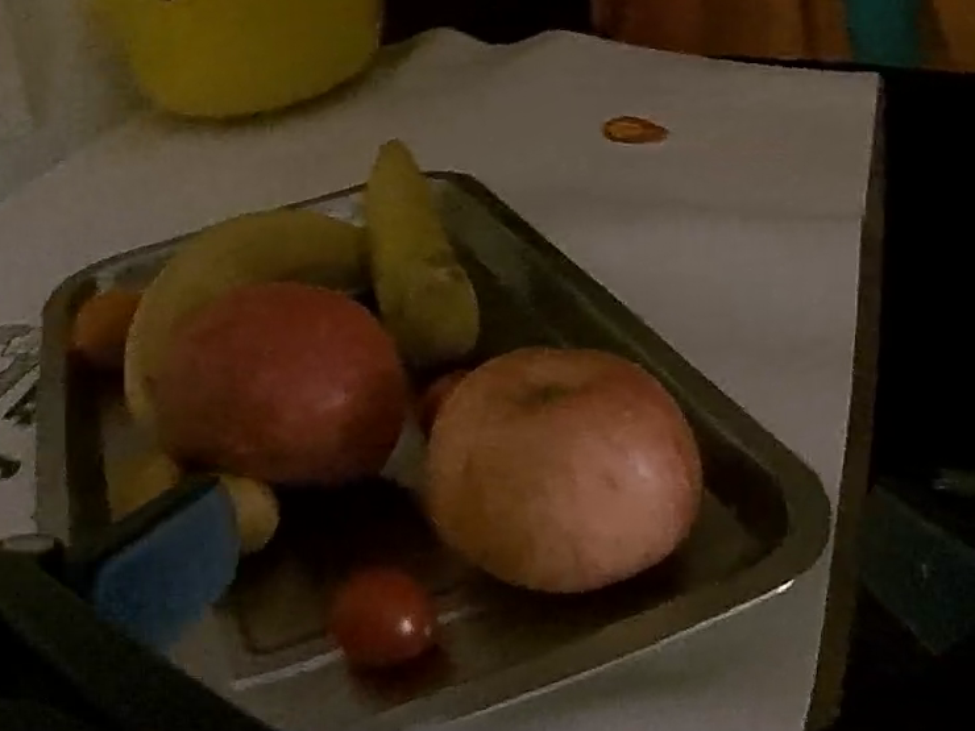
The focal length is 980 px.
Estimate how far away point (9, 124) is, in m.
0.550
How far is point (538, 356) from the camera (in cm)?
24.3
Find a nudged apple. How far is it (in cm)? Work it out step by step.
Position in the image: (563, 468)
Edge pixels: (423, 470), (702, 470)
Apparent size = 702 - 423 = 279 px
Real size: about 6.8 cm
Depth = focal length * real size / apparent size = 980 * 6.8 / 279 = 23.9 cm
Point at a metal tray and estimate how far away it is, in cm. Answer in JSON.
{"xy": [784, 528], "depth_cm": 23.7}
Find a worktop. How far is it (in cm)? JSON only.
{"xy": [738, 154], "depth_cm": 48.7}
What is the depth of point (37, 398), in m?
0.320
